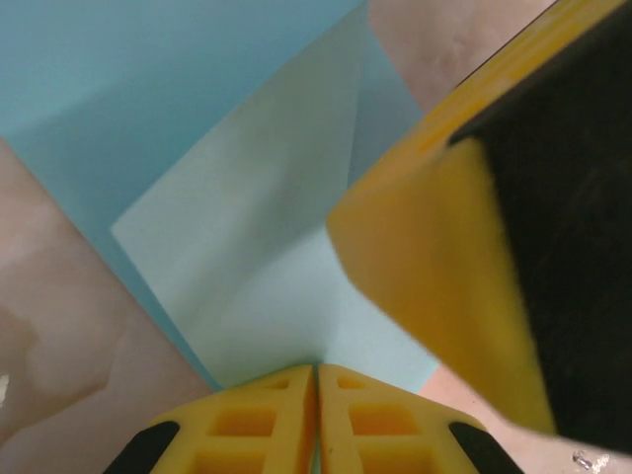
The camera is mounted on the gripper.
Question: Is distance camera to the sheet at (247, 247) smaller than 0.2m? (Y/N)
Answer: Y

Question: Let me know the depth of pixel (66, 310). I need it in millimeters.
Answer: Around 74mm

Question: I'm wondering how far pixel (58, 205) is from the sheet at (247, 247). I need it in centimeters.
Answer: Around 3.9cm

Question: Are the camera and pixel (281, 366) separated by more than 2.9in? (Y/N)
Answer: Y

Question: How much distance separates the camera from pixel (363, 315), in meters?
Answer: Around 0.105m

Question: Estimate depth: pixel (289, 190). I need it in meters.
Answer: Around 0.099m

